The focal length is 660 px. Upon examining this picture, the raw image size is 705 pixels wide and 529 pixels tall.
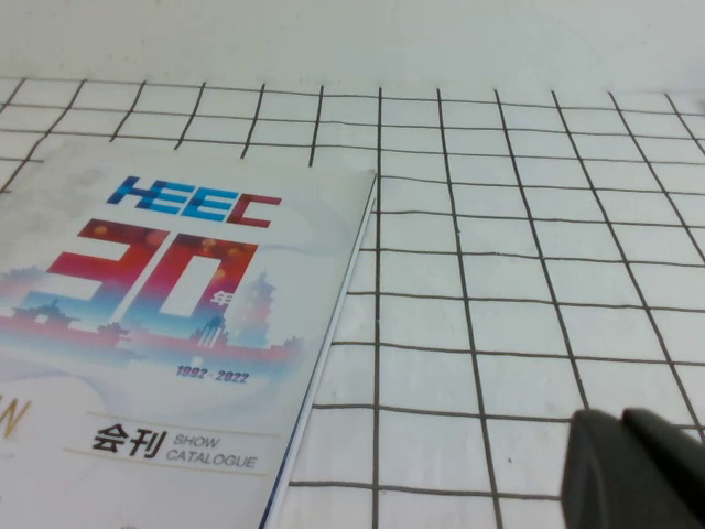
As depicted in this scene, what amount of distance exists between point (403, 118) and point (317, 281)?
220 millimetres

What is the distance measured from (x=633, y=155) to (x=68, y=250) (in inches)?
15.30

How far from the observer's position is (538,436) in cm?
29.2

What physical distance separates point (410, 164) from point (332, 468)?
256 mm

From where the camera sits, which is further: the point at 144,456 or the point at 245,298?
the point at 245,298

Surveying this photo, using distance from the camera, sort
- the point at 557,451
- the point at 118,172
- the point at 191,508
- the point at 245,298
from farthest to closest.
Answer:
the point at 118,172, the point at 245,298, the point at 557,451, the point at 191,508

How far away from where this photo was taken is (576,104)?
547 millimetres

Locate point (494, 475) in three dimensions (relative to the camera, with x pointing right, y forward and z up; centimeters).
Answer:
(6.1, 27.6, -8.0)

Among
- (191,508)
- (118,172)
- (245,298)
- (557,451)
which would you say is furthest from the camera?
(118,172)

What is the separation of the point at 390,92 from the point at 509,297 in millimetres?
257

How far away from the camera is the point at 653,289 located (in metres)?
0.37

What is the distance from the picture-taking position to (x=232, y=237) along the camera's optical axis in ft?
1.23

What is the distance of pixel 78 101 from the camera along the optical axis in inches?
20.62

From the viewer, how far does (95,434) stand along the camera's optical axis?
0.885 feet

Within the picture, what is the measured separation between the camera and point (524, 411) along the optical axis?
0.30 m

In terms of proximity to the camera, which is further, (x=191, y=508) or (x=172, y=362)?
(x=172, y=362)

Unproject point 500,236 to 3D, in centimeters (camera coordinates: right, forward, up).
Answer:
(9.4, 40.7, 2.8)

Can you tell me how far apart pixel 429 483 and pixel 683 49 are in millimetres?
451

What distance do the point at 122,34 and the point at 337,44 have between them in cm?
17.1

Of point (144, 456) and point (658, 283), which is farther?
point (658, 283)

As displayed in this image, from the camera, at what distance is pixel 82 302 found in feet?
1.07

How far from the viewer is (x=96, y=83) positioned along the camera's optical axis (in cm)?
54.7

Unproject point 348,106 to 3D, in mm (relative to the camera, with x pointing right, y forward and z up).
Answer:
(1, 534, 142)
